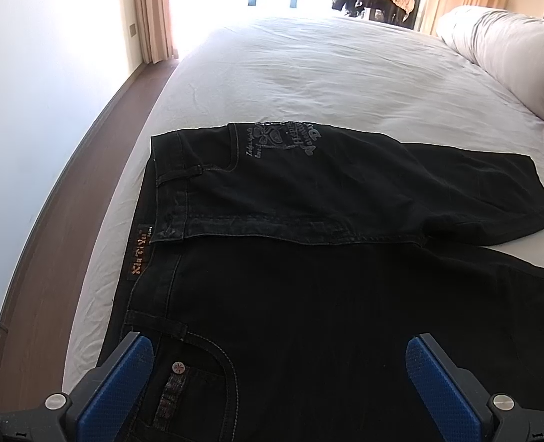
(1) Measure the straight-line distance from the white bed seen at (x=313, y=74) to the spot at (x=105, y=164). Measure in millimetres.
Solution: 1348 mm
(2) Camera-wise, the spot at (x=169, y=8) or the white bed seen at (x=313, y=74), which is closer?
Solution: the white bed seen at (x=313, y=74)
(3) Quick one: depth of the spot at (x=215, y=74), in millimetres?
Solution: 596 mm
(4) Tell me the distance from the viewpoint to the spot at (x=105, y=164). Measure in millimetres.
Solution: 1530 mm
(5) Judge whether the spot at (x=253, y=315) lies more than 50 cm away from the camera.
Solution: no
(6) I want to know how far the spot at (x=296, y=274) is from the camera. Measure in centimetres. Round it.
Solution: 28 cm
